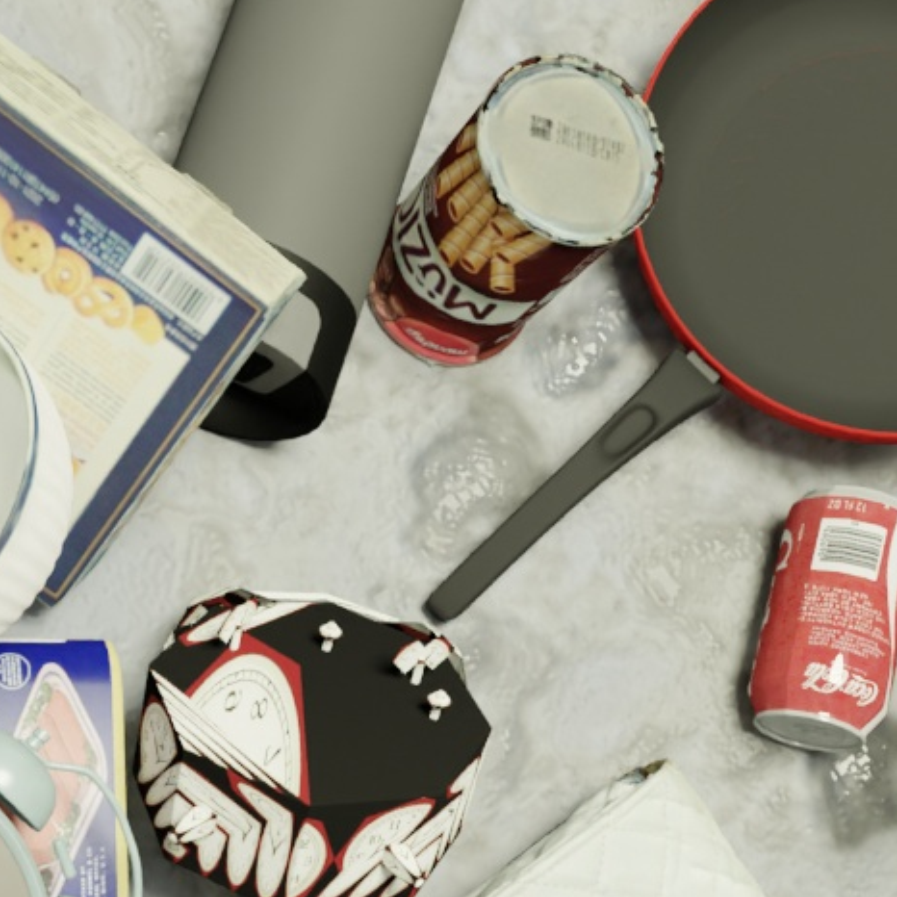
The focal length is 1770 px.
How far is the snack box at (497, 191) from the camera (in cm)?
65.0
